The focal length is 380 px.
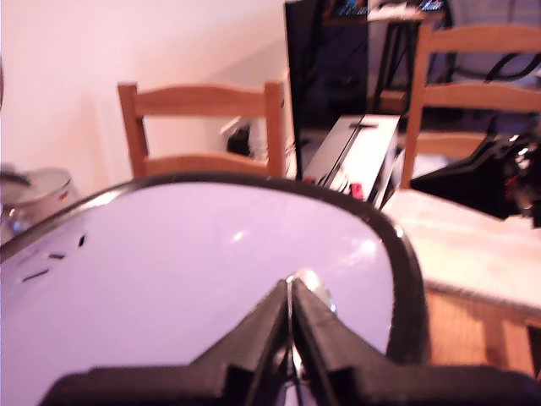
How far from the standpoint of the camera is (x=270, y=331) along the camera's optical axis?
9.4cm

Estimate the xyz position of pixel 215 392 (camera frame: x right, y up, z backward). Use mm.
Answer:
(-8, -26, -53)

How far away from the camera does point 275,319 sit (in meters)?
0.100

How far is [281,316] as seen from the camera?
0.104 m

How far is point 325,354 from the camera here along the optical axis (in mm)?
82

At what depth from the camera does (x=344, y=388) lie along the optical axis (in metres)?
0.062

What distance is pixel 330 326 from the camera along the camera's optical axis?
0.095 metres

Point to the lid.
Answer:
[195, 271]

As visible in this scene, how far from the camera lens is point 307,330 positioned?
9.6 cm

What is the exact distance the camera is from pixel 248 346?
87 millimetres

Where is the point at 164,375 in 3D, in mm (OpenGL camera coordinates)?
(-16, -26, -57)
